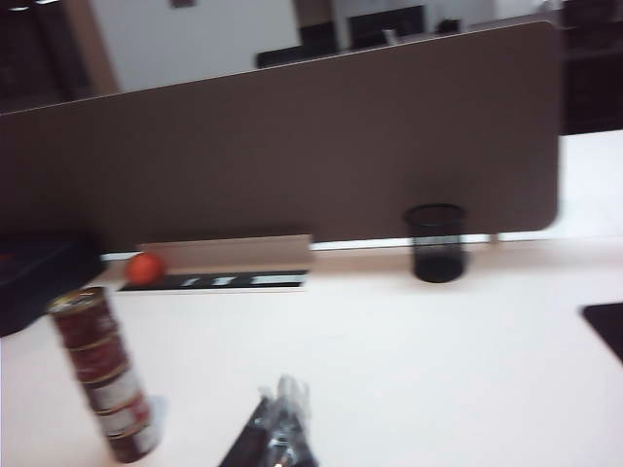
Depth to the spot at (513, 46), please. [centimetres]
Roughly 63.4cm from the viewpoint.
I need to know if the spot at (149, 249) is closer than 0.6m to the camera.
No
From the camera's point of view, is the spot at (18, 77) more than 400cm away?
No
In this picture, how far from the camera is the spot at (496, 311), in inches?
Estimated at 23.3in.
